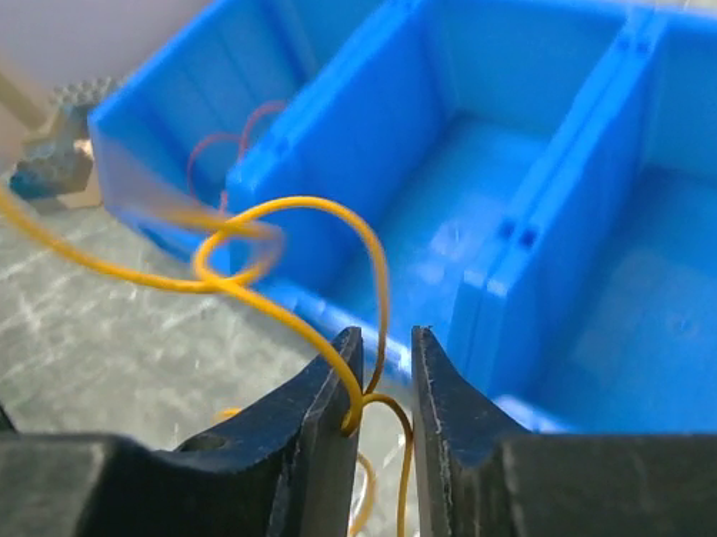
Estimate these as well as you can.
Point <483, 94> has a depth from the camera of 416 millimeters.
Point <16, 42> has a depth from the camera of 580 millimeters.
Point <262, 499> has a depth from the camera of 63 millimeters.
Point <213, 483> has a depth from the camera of 49 millimeters.
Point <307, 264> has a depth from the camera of 371 millimeters.
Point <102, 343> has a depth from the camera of 433 millimeters.
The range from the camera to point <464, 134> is 435 millimeters.
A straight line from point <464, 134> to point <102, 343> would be 317 millimeters long.
